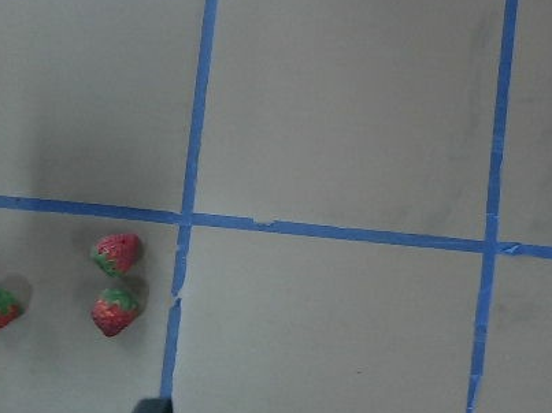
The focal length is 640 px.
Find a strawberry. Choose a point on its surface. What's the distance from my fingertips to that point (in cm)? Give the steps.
Where the fingertips would meet: pixel (363, 410), depth: about 16.0 cm
Strawberry: pixel (114, 312), depth: about 47.9 cm
Ahead = object depth - fingertip depth = 47.9 - 16.0 = 31.9 cm
Right of the fingertips: about -16.4 cm
Down from the fingertips: about 4.1 cm
Distance = sqrt(ahead^2 + right^2 + down^2) = sqrt(31.9^2 + (-16.4)^2 + 4.1^2) = 36.1 cm
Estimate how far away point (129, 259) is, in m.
0.491
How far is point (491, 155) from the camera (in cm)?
50.6
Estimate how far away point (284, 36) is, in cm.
51.2
